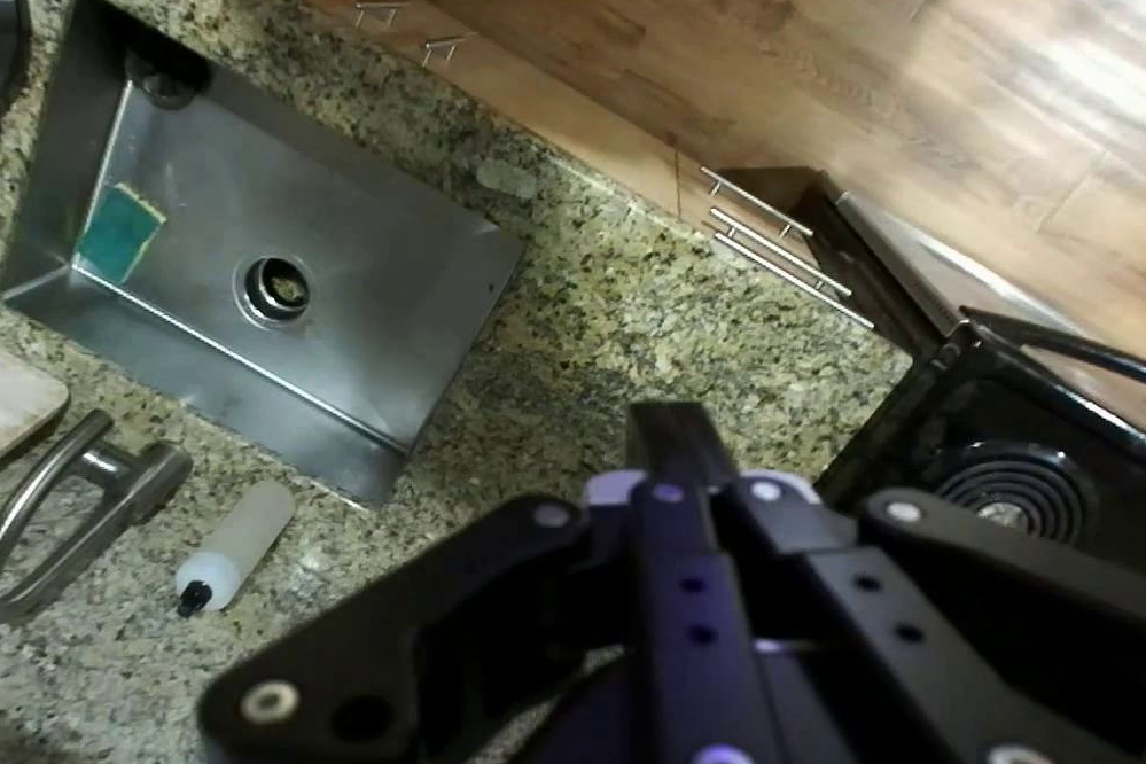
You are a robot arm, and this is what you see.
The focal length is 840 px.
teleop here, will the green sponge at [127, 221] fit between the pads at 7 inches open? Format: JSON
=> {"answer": true}
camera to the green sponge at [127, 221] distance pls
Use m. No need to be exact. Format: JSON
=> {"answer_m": 1.07}
